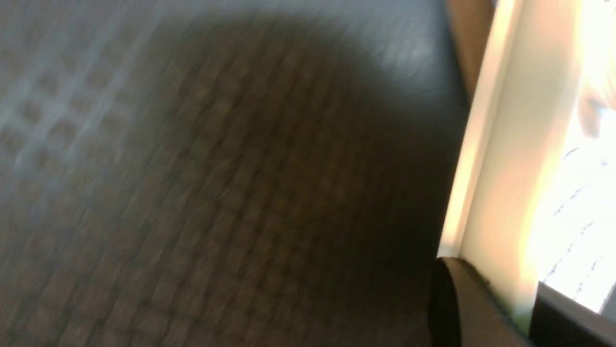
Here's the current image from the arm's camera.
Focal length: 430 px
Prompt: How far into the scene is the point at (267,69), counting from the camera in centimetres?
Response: Approx. 20.6 cm

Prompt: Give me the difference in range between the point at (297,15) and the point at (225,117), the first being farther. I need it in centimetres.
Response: Approx. 3.7 cm

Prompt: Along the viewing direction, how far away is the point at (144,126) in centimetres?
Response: Approx. 16.2 cm

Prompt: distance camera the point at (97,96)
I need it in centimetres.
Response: Approx. 15.2 cm

